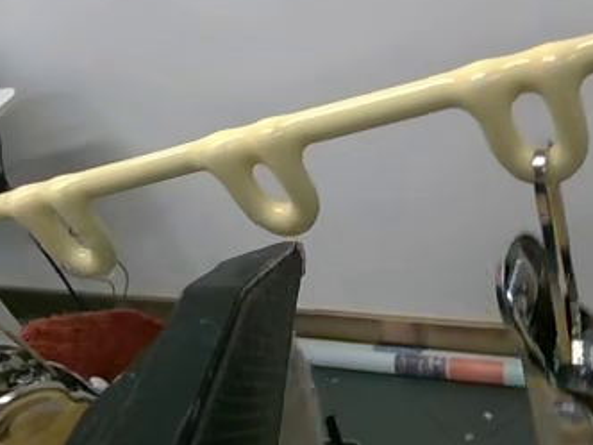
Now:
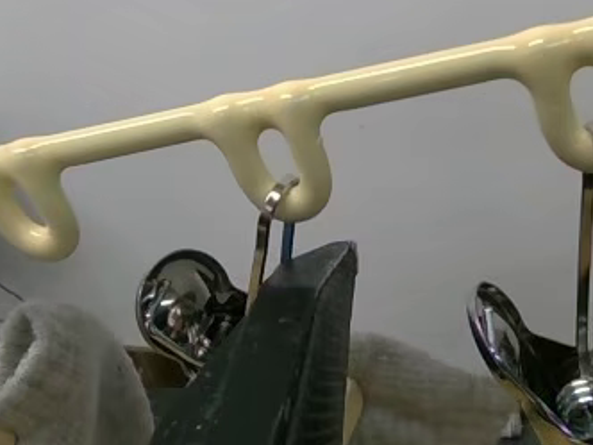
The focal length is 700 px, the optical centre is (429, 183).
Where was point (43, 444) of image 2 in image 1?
out of view
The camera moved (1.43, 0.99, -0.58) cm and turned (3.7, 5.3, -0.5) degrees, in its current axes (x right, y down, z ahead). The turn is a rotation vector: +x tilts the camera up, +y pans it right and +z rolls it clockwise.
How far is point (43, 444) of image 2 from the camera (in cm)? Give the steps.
In image 1: out of view, so can't triangulate
Estimated depth ≈ 13.5 cm
